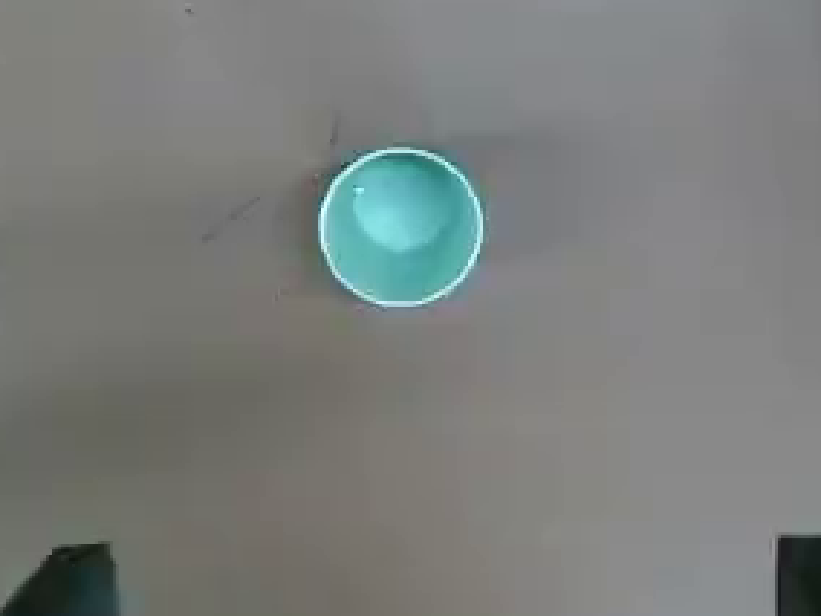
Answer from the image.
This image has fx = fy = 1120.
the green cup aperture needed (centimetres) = 8.7
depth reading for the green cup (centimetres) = 60.7
